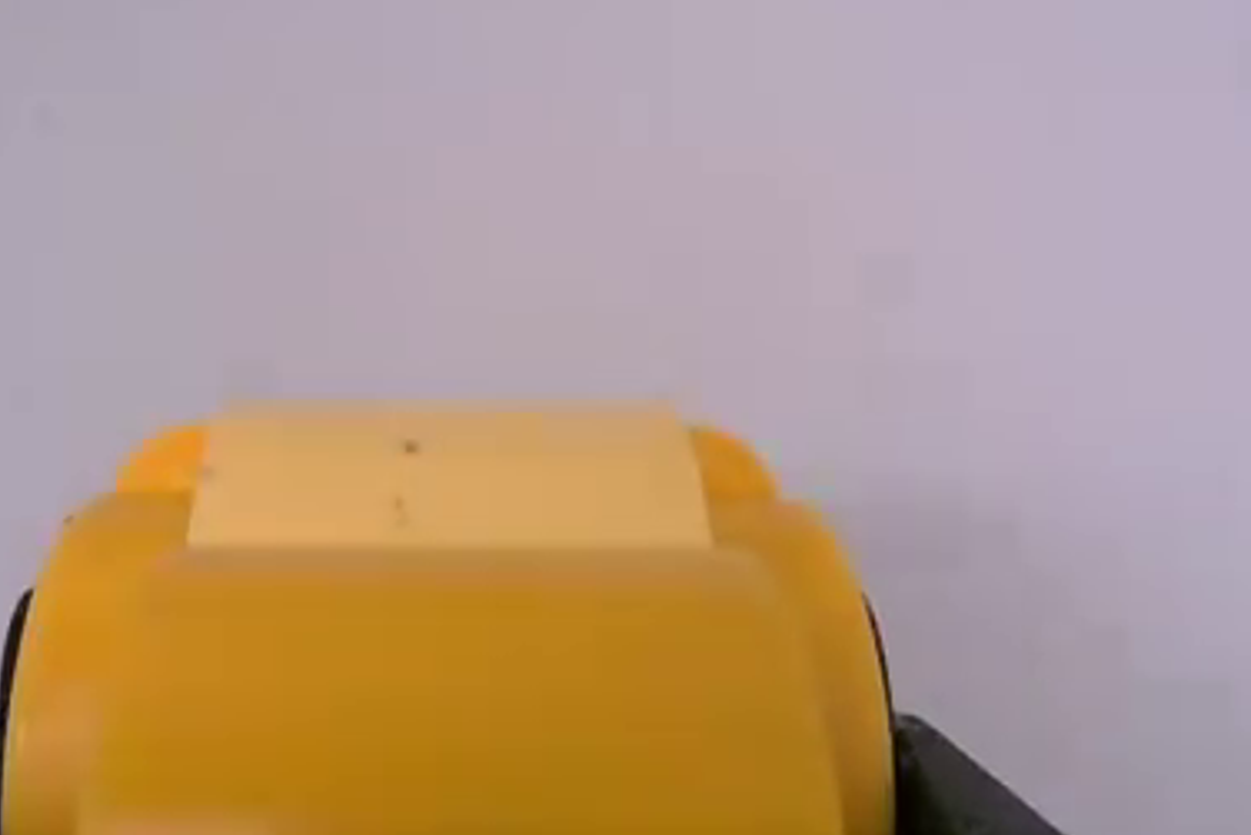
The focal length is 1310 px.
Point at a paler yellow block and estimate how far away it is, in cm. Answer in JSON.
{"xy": [447, 736], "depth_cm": 6.5}
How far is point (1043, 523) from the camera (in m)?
0.123
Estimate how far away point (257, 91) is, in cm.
14.8
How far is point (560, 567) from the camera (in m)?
0.074
